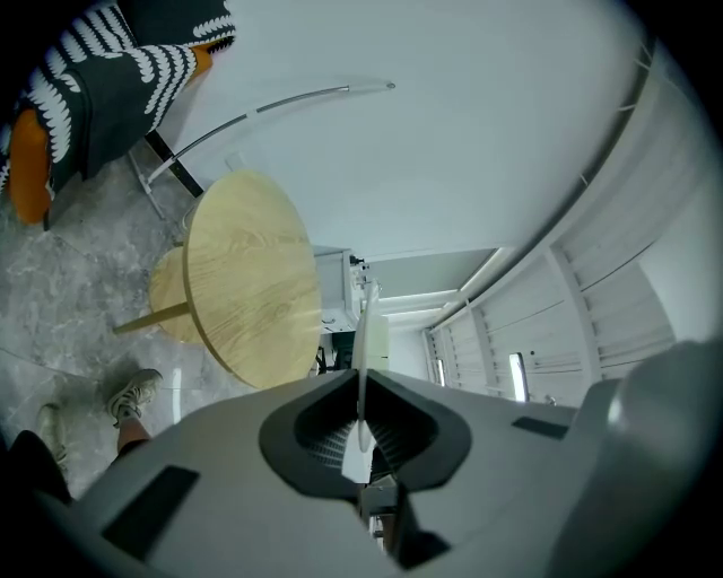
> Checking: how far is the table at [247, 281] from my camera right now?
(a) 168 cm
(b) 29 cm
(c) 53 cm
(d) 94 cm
(b)
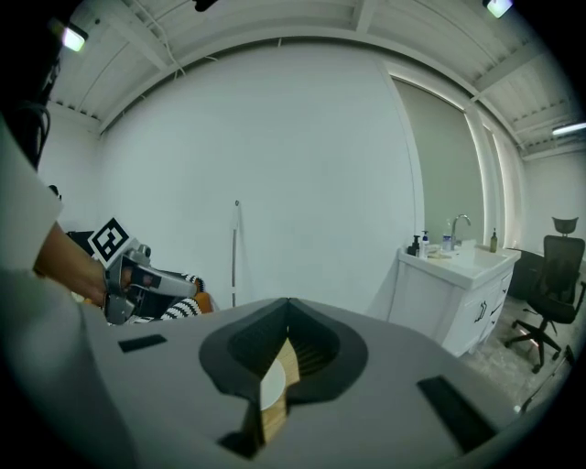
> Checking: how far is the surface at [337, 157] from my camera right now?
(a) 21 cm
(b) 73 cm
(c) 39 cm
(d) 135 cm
(b)
